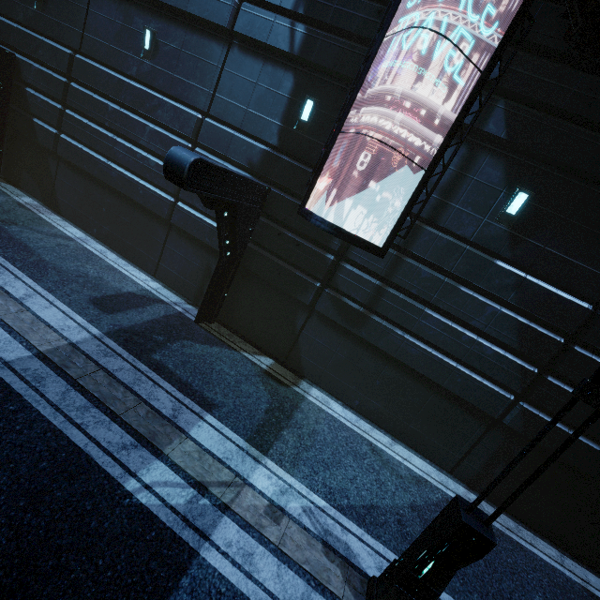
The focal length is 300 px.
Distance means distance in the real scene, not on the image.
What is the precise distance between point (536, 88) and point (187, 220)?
10002mm

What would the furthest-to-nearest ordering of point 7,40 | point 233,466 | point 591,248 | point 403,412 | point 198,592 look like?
point 7,40
point 403,412
point 591,248
point 233,466
point 198,592

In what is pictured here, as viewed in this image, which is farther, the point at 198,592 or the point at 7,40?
the point at 7,40

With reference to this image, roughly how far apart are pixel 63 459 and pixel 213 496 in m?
2.48

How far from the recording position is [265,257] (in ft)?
31.3

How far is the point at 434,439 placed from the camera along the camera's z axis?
893 centimetres

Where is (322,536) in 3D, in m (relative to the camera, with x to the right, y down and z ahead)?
(0.43, 4.41, 5.59)

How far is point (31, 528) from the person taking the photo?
3904 millimetres

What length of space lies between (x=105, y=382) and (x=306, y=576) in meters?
5.25

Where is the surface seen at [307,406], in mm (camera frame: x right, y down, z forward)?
(233, 3117, 8789)

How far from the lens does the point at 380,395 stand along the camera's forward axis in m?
9.27

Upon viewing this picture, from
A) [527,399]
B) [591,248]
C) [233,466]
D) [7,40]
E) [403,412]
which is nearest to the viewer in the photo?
[233,466]

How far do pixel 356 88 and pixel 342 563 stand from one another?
33.4ft

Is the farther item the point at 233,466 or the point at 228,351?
the point at 228,351

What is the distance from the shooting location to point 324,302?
30.0 feet

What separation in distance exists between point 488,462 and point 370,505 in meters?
4.23

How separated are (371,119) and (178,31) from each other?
274 inches

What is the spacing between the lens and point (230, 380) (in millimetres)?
8250

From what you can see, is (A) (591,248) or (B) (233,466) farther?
(A) (591,248)

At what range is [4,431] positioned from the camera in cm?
473

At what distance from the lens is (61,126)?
11633mm

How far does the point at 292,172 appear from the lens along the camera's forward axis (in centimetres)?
882

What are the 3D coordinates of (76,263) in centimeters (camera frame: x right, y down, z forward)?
(-738, -119, 990)
